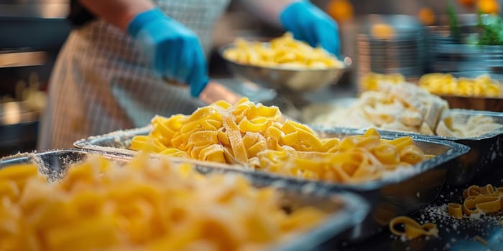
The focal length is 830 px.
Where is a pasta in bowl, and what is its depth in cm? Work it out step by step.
Position in the image: (283, 64)
Edge pixels: (221, 56), (343, 70)
Size in the image = √((343 - 221)² + (70 - 56)²) = 123 px
True size ≈ 24.5 cm
Depth = focal length · true size / size in the image = 830 · 24.5 / 123 = 165.3 cm
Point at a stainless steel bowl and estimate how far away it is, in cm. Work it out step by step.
Position in the image: (285, 76)
Edge pixels: (229, 69), (338, 79)
Size in the image = √((338 - 229)² + (79 - 69)²) = 109 px
True size ≈ 21.5 cm
Depth = focal length · true size / size in the image = 830 · 21.5 / 109 = 163.7 cm
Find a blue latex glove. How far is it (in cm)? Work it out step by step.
Position in the image: (171, 49)
Edge pixels: (138, 14), (205, 85)
Size in the image = √((205 - 138)² + (85 - 14)²) = 98 px
True size ≈ 17.4 cm
Depth = focal length · true size / size in the image = 830 · 17.4 / 98 = 147.4 cm
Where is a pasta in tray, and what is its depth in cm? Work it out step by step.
Position in the image: (275, 145)
Edge pixels: (133, 138), (426, 158)
Size in the image = √((426 - 133)² + (158 - 138)²) = 294 px
True size ≈ 39.1 cm
Depth = focal length · true size / size in the image = 830 · 39.1 / 294 = 110.4 cm
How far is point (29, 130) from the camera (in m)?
2.134
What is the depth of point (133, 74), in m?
1.617
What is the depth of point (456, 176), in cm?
117.2
